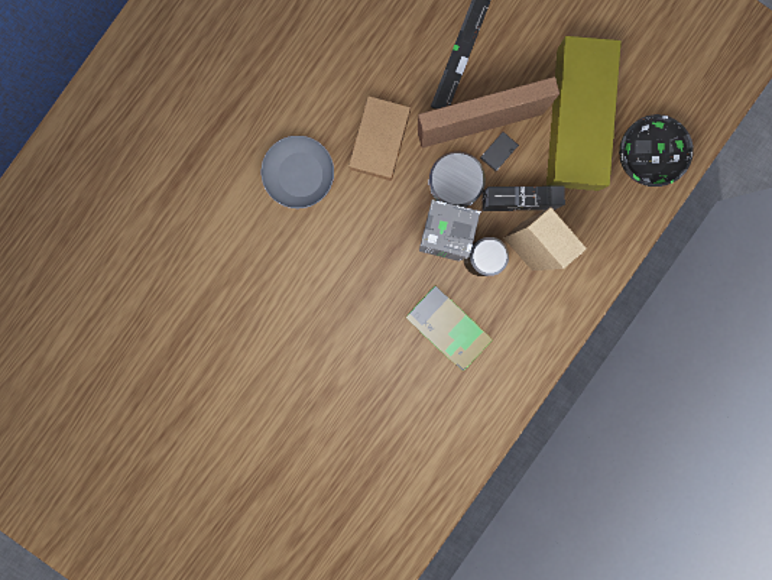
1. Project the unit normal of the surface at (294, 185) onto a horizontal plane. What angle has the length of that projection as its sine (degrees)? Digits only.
1
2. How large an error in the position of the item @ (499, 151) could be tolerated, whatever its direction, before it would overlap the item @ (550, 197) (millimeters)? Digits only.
33
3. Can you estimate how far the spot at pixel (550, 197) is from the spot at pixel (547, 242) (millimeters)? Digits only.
165
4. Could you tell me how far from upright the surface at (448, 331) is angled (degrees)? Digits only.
90
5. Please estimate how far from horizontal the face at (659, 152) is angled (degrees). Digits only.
1
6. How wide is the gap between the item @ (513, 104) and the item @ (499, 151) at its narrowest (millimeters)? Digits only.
10
